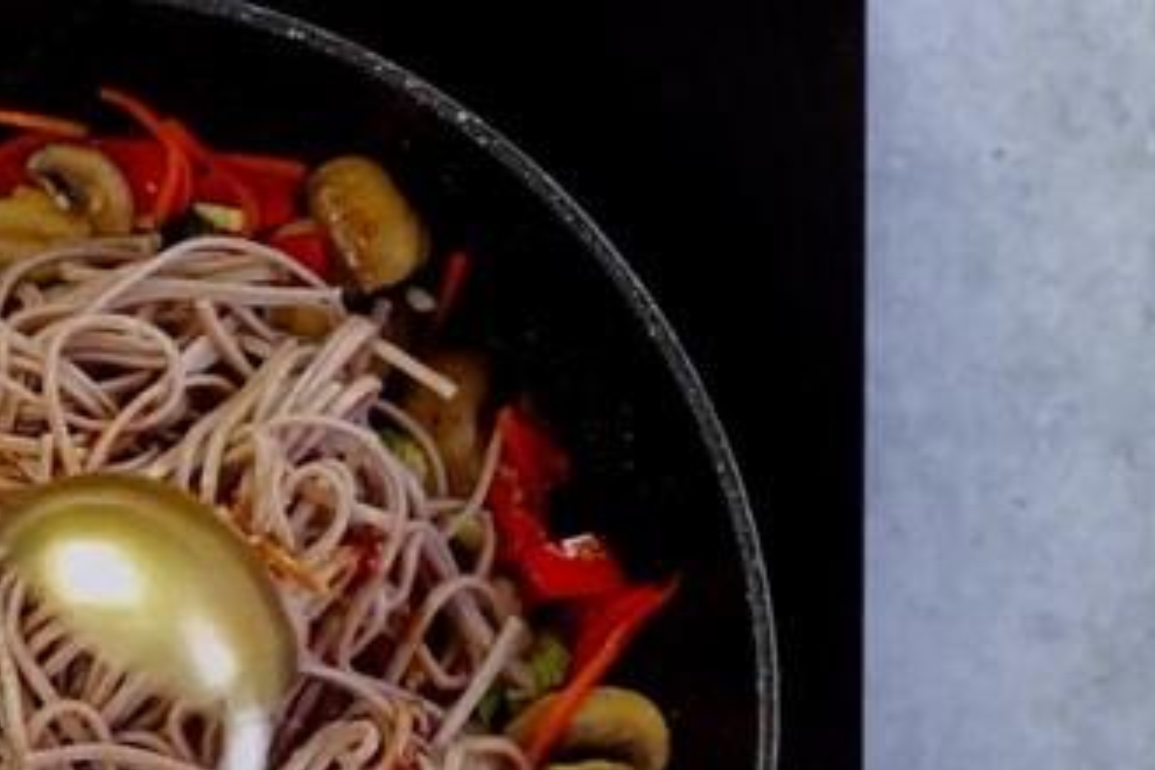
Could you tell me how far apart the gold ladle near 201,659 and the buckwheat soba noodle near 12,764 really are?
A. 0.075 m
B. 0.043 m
B. 0.043 m
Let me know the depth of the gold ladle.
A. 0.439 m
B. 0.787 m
B. 0.787 m
